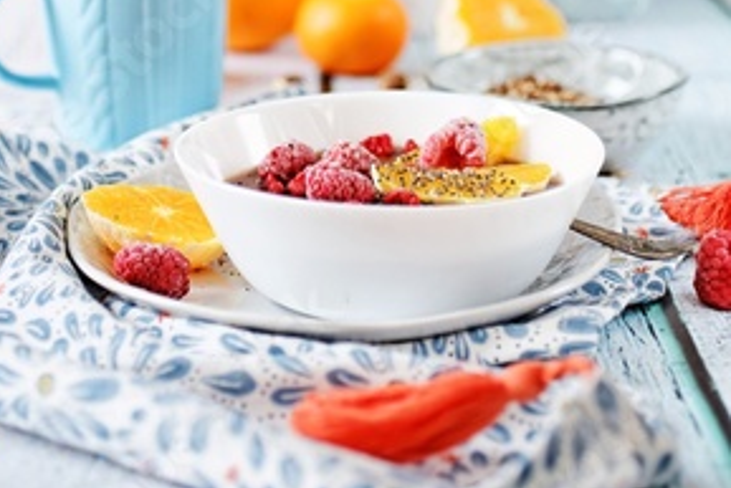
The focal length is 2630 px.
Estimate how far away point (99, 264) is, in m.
1.019
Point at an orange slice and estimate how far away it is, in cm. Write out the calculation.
Position in the image: (461, 180)
Edge pixels: (375, 180), (547, 183)
Size in the image = √((547 − 375)² + (183 − 180)²) = 172 px
Physical size ≈ 6.4 cm
Distance from the camera = focal length × physical size / size in the image = 2630 × 6.4 / 172 = 97.9 cm
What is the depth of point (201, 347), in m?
0.947
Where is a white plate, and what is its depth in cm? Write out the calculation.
Position in the image: (271, 317)
Edge pixels: (94, 281), (605, 261)
Size in the image = √((605 − 94)² + (281 − 261)²) = 511 px
Physical size ≈ 19.4 cm
Distance from the camera = focal length × physical size / size in the image = 2630 × 19.4 / 511 = 99.8 cm
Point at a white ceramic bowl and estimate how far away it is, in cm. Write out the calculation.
Position in the image: (383, 233)
Edge pixels: (190, 188), (575, 213)
Size in the image = √((575 − 190)² + (213 − 188)²) = 386 px
Physical size ≈ 14.1 cm
Distance from the camera = focal length × physical size / size in the image = 2630 × 14.1 / 386 = 96.1 cm
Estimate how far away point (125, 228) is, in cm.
102.1
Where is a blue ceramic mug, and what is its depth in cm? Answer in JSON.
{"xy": [127, 8], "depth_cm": 126.9}
